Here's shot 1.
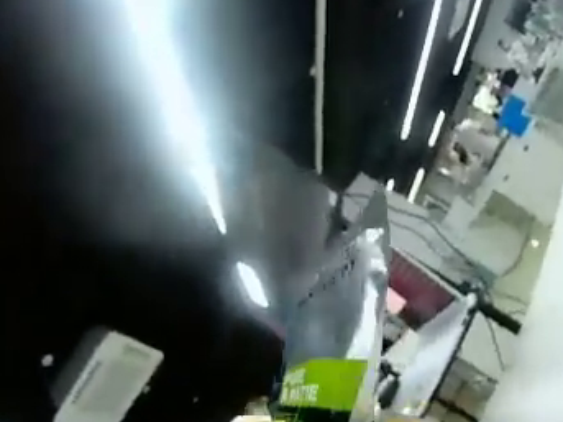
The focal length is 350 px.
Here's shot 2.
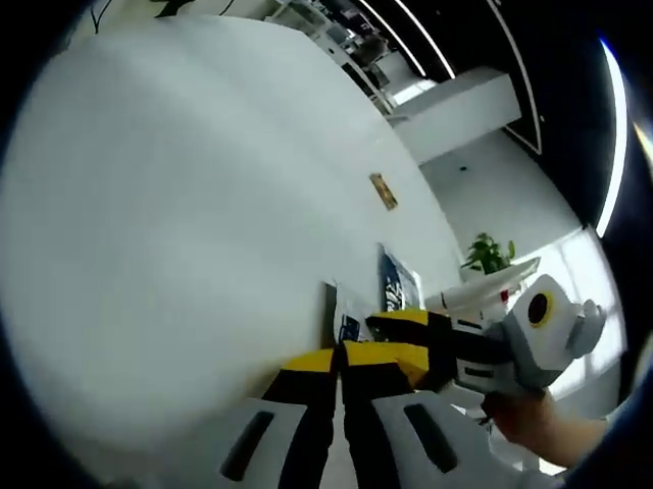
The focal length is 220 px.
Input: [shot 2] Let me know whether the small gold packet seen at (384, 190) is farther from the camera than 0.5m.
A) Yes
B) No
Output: B)
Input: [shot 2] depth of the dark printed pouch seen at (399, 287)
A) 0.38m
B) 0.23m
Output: B)
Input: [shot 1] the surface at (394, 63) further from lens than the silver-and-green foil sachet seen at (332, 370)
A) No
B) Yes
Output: B)
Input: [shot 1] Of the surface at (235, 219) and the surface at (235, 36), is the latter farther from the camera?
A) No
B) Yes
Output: B)
